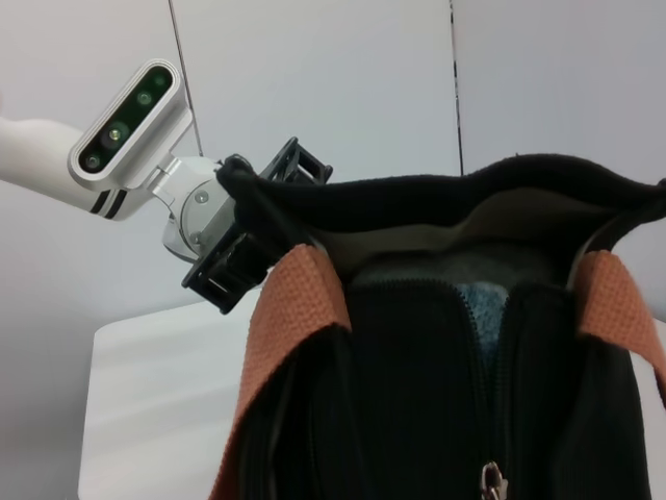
What is the distance between the camera and pixel [533, 100]?
A: 40.2 cm
B: 172.3 cm
C: 83.2 cm
C
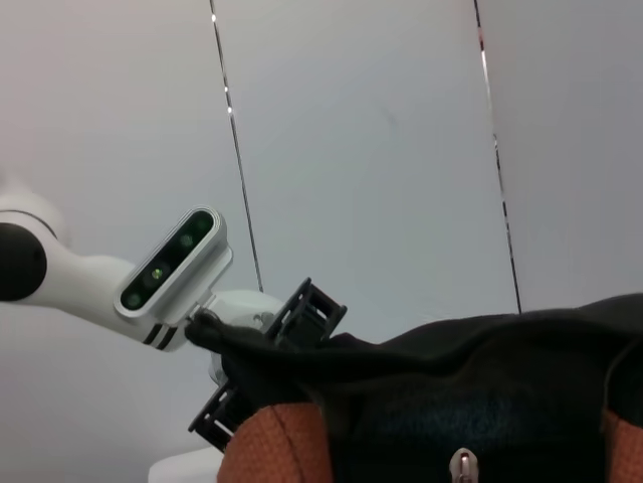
What is the distance between the camera and pixel [366, 215]?
A: 89.0 cm
B: 159.1 cm
A
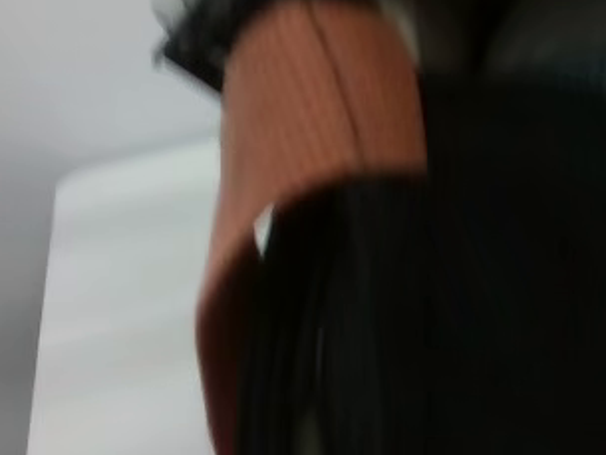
What is the distance between the camera and pixel [96, 398]?
A: 11.9 cm
B: 66.4 cm
C: 21.1 cm
D: 37.5 cm
B
